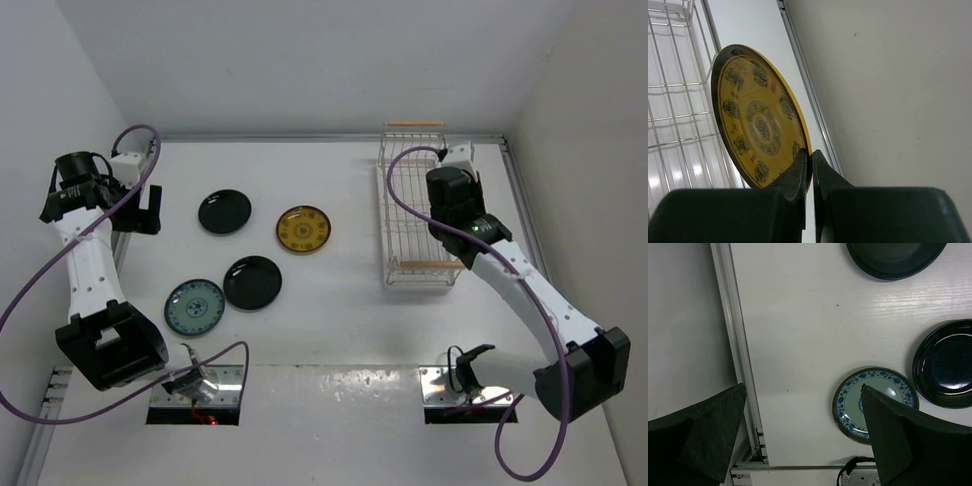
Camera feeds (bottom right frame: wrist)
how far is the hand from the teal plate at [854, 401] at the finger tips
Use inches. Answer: approximately 9.3 inches
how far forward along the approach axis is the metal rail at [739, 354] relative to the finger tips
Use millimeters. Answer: approximately 198 millimeters
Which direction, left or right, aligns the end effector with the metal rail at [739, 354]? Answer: left
